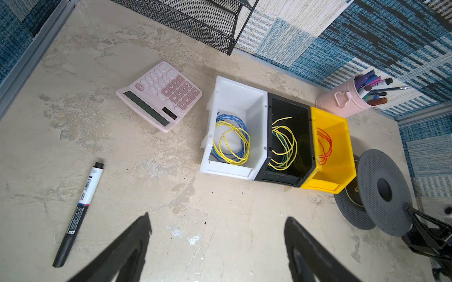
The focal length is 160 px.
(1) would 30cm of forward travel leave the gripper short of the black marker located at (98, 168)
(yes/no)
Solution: No
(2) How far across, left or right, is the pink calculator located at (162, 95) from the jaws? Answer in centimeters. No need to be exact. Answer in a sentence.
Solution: In the left-right direction, the pink calculator located at (162, 95) is displaced from the claw by 11cm to the left.
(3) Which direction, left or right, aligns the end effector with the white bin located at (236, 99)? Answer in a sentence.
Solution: Horizontally, the white bin located at (236, 99) is offset from the gripper to the right.
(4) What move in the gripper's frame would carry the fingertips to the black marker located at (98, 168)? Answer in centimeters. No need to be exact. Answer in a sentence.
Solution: Using the gripper's own axes, the move from the fingertips to the black marker located at (98, 168) is 20cm to the left, 8cm down and 16cm forward.
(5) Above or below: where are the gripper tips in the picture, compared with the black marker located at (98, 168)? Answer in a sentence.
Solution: The gripper tips appear below the black marker located at (98, 168) in the picture.
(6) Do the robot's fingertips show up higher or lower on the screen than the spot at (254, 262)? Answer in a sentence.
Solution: In the image, the robot's fingertips appear higher than the spot at (254, 262).
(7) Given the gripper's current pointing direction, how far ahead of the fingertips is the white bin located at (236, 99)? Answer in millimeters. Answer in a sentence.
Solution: The white bin located at (236, 99) lies ahead of the gripper tips, along the gripper axis, by 302mm.
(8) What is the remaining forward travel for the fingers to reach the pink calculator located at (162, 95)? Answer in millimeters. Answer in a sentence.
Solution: Depth-wise, along the approach, the pink calculator located at (162, 95) lies in front of the fingers by 278mm.
